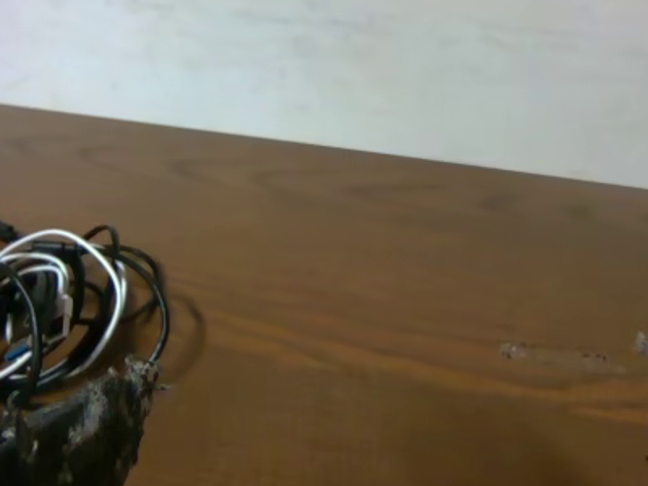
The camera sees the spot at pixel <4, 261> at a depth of 13.4 inches.
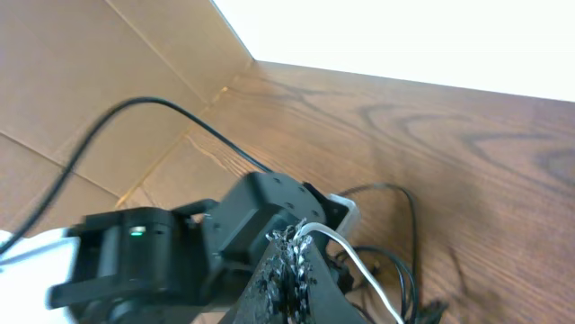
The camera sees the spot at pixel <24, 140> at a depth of 26.8 inches.
